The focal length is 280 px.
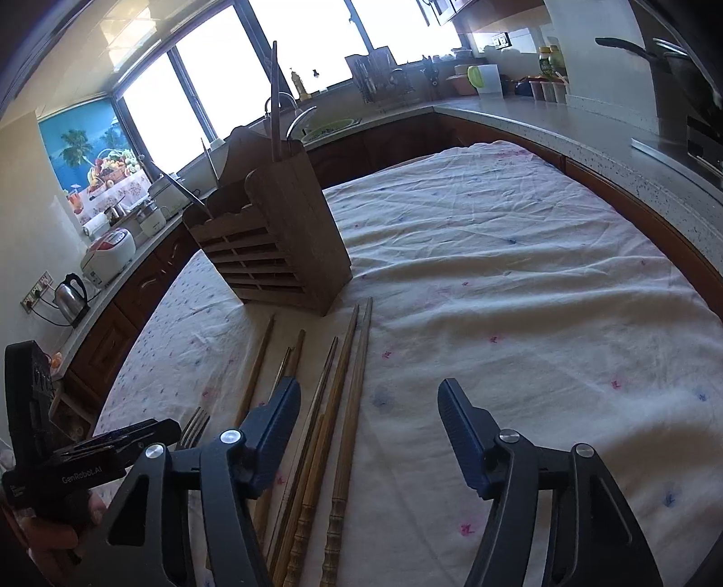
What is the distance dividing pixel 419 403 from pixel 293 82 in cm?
191.2

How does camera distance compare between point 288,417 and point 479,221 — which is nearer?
point 288,417

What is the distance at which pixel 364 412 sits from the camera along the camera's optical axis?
0.167m

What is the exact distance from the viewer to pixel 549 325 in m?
0.159

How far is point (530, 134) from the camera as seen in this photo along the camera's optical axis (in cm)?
35.8

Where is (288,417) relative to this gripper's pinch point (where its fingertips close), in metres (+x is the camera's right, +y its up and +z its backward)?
(-0.031, -0.005, 0.031)

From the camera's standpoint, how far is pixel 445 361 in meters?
0.174

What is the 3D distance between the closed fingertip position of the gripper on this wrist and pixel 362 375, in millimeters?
59

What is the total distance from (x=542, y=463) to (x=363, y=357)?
147mm

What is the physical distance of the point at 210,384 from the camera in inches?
9.21

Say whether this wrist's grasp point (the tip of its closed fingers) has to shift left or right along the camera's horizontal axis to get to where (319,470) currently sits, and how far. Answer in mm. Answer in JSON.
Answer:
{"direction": "left", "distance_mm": 29}

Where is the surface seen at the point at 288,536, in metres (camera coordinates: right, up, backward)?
(-0.045, -0.129, -0.115)

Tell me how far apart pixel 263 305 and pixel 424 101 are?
1.511 meters

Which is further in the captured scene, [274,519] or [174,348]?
[174,348]

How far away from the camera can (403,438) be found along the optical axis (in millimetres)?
146

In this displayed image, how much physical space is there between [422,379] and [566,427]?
0.095 meters

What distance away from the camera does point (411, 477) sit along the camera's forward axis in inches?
5.03

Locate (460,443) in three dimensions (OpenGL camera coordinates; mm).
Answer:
(32, -46, -84)

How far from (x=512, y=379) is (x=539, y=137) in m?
0.435

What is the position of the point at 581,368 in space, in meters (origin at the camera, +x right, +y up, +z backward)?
(0.130, -0.036, -0.130)

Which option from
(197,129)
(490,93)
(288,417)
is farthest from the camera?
(197,129)

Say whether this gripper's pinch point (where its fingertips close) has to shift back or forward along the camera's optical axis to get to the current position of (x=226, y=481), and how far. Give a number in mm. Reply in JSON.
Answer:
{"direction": "back", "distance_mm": 75}

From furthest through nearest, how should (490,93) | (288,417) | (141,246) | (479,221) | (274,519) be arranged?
(141,246) > (490,93) > (479,221) > (274,519) > (288,417)

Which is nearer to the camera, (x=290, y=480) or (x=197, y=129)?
(x=290, y=480)

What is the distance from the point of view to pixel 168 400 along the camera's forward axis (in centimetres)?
23.9

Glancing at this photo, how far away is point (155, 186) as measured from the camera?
1.344 meters

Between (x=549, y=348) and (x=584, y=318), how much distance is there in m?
0.039
